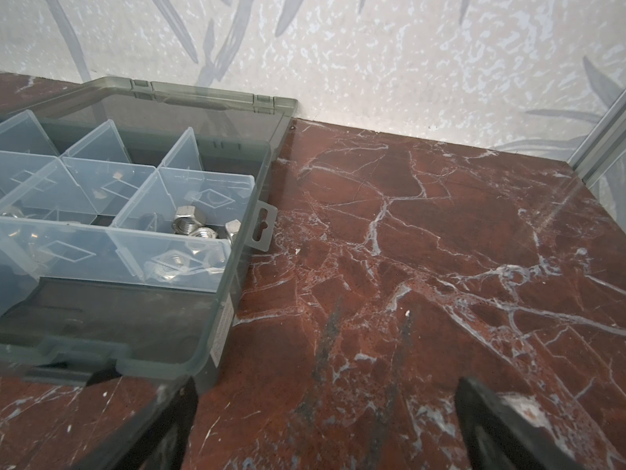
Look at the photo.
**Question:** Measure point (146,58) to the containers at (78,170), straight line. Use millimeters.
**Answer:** 315 mm

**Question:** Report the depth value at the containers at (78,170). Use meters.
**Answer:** 0.210 m

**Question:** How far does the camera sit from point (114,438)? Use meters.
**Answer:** 0.069 m

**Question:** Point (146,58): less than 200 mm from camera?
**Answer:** nope

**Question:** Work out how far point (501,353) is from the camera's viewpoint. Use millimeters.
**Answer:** 184 mm

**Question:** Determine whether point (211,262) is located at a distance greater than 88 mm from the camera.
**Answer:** yep

